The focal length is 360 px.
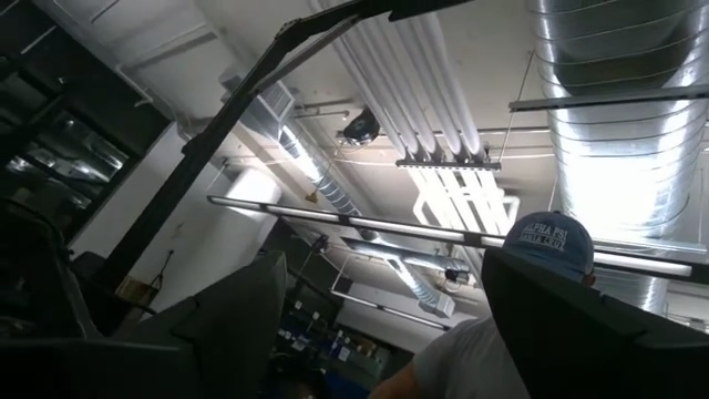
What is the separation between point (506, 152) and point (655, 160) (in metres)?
1.171

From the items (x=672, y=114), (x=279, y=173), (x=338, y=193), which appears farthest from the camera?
(x=279, y=173)

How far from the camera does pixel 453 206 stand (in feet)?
11.657

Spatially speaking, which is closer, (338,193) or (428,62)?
(428,62)

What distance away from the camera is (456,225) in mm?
3844

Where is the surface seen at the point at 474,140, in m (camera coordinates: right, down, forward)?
(0.841, -0.453, 2.562)

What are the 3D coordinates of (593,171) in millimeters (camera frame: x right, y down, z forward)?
(1543, -211, 2325)

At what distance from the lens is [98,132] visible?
14.929ft

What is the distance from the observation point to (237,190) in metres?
5.294

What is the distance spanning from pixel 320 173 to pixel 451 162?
5.877ft

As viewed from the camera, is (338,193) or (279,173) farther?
(279,173)

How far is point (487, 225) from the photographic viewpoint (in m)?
3.610

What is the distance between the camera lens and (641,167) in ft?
6.938

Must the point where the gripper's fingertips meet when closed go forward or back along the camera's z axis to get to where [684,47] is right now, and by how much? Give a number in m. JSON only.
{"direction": "forward", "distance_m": 1.262}

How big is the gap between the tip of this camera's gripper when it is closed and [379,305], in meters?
6.418

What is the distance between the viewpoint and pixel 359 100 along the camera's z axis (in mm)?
3499

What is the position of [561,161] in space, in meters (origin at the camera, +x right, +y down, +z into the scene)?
(1.382, -0.286, 2.415)

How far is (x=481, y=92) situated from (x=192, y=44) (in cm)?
273.3

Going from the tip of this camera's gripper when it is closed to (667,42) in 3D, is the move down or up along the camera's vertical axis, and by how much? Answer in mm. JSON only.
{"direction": "up", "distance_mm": 643}

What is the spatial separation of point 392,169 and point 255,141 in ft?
6.283

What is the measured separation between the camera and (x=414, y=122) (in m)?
2.708

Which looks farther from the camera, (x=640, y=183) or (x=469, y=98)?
(x=469, y=98)

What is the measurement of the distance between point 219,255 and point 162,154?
65.62 inches

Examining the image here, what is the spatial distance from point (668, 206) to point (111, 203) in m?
5.698

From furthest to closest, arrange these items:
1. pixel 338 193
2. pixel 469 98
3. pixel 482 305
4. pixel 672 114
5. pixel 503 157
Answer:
pixel 482 305
pixel 338 193
pixel 503 157
pixel 469 98
pixel 672 114

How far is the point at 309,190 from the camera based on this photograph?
5065 mm

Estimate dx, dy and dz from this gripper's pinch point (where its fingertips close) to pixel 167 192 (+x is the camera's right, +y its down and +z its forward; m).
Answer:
(-0.411, -0.043, 0.649)
